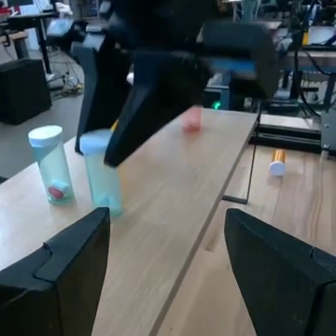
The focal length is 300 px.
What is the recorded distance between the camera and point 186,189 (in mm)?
263

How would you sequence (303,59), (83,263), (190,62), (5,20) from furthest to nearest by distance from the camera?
(5,20)
(303,59)
(190,62)
(83,263)

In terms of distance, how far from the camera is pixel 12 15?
11.669 feet

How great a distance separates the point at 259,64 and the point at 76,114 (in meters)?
3.371

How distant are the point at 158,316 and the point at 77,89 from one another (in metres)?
4.172

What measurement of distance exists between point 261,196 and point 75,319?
46.5 centimetres

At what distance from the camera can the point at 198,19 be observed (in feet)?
0.701

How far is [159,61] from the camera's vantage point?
18.8 centimetres

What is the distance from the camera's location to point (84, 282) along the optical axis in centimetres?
7.1

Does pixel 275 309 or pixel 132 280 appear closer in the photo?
pixel 275 309

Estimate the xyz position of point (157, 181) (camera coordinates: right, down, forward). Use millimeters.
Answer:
(-10, 12, 275)

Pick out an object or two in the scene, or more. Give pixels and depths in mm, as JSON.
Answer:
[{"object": "like bottle", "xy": [52, 163], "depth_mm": 238}, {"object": "pale green medicine bottle", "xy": [102, 182], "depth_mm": 224}]

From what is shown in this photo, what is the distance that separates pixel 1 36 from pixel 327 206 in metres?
3.815

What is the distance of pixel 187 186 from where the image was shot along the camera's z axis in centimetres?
26.8

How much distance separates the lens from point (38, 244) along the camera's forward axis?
0.206 meters

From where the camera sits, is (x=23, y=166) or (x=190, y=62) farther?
(x=23, y=166)

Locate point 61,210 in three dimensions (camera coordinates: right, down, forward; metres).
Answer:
(-0.087, 0.035, 0.240)

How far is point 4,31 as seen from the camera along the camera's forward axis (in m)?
3.399
